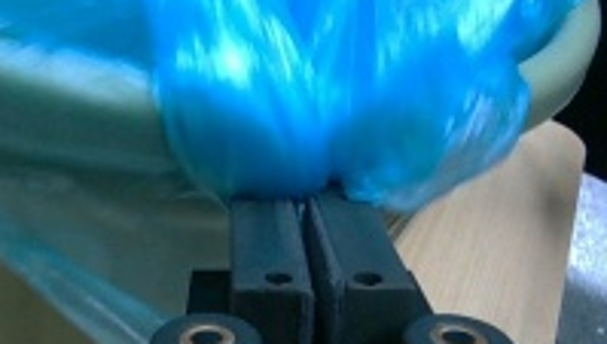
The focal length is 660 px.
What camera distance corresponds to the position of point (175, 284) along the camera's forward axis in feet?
0.412

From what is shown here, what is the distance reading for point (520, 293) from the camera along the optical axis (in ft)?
1.249

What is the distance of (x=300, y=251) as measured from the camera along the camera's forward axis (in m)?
0.088

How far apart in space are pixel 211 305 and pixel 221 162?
2.1cm

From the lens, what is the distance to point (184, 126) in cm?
9.3

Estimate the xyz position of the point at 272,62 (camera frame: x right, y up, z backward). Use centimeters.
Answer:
(-0.5, 1.6, -9.8)

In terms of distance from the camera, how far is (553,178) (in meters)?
0.481

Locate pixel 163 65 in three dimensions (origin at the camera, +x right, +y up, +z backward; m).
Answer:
(-0.020, 0.015, -0.093)

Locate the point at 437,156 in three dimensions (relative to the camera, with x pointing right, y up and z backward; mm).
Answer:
(21, 2, -109)

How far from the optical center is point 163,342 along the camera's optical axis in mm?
69

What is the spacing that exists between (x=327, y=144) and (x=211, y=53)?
2.2cm

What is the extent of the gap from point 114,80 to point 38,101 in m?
0.011

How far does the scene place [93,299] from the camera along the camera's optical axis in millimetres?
125

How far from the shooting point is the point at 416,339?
0.074 metres

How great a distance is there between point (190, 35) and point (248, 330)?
4.5 centimetres

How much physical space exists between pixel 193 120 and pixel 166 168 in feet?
0.035

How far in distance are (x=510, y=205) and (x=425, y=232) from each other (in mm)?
78

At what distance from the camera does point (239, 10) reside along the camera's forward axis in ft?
0.325
